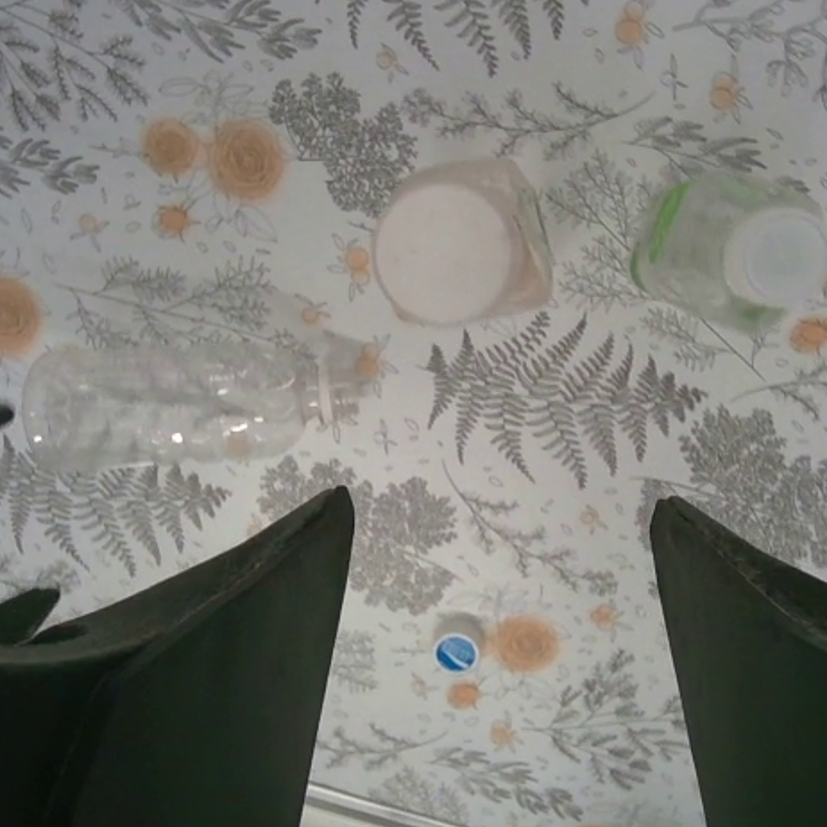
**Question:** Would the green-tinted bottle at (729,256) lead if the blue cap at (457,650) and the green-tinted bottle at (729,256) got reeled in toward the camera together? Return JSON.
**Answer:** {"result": "yes"}

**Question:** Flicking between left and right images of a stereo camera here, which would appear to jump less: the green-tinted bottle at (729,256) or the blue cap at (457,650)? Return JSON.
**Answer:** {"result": "the blue cap"}

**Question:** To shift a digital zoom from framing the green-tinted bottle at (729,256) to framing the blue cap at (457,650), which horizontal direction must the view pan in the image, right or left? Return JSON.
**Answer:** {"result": "left"}

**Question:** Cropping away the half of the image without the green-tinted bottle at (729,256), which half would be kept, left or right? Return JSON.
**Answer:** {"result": "right"}

